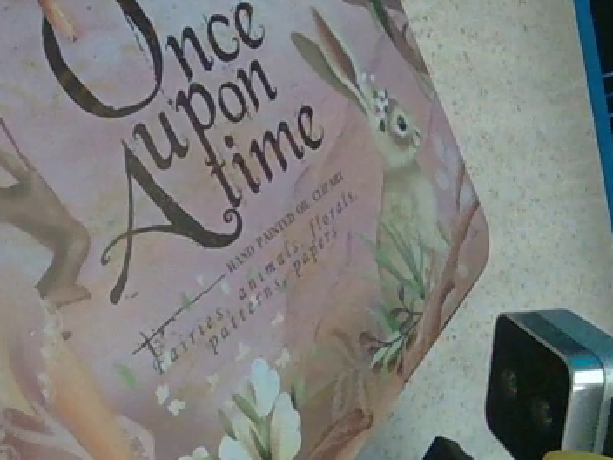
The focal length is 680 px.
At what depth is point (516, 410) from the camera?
0.21 metres

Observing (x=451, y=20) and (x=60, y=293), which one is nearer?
(x=60, y=293)

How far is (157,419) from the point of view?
0.403 ft

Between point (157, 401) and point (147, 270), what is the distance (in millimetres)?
24

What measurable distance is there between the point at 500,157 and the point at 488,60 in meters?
0.07

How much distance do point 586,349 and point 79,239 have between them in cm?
14.0

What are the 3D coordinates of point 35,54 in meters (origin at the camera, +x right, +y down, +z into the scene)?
(-0.047, -0.030, 0.114)

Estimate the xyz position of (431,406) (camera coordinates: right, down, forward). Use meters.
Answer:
(0.062, 0.089, 0.345)

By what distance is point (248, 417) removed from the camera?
0.457ft

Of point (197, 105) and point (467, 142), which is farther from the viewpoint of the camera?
point (467, 142)

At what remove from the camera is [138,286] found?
12.3 centimetres

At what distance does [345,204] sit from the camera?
17.3 centimetres

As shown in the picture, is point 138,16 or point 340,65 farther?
point 340,65

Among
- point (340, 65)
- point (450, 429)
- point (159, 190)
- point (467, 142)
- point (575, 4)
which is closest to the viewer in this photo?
point (159, 190)

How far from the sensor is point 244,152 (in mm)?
149

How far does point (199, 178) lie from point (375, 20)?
8.6 cm

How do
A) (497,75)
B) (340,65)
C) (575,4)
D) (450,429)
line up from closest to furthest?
(340,65), (450,429), (497,75), (575,4)

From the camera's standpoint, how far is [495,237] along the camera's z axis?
0.42 metres

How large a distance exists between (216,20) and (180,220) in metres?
0.05

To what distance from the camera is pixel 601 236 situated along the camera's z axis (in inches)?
22.06

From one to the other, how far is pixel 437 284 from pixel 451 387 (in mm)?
180

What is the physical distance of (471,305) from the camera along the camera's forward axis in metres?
0.39

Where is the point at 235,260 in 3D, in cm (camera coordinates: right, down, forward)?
(-1.5, 0.6, 14.3)
